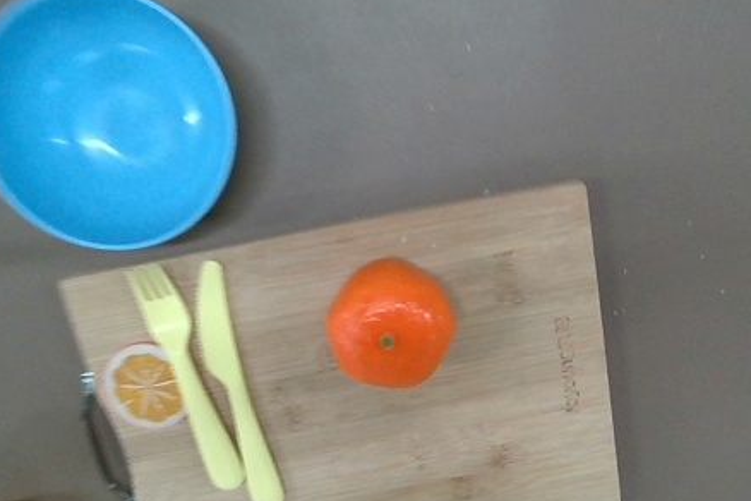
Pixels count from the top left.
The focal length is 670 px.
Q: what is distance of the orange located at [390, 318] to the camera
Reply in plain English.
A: Maybe 36.3 centimetres.
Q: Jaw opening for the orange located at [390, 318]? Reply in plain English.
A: Around 6.7 centimetres, I'd say.
